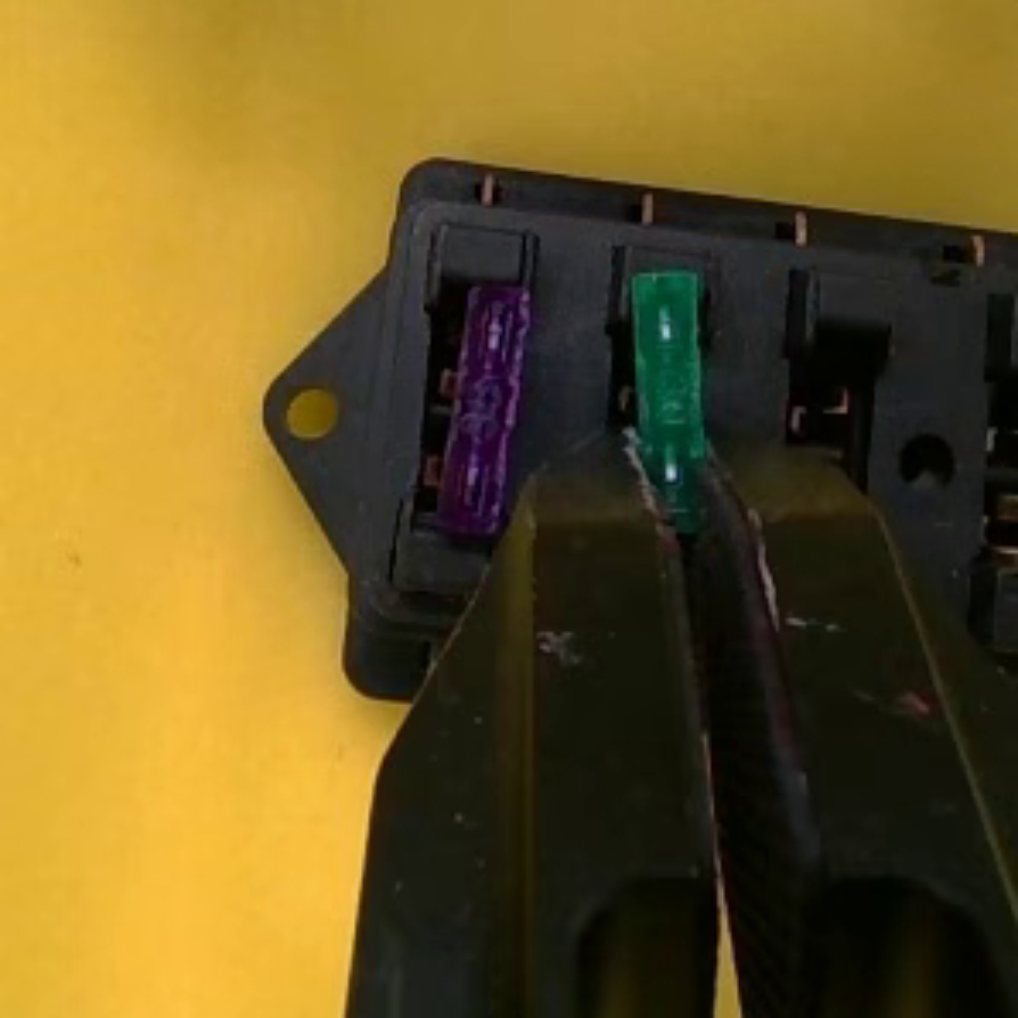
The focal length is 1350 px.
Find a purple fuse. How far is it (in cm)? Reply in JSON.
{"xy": [483, 411], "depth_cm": 10.9}
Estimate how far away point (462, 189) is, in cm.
12.6
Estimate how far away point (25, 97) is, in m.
0.134
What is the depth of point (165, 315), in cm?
13.2
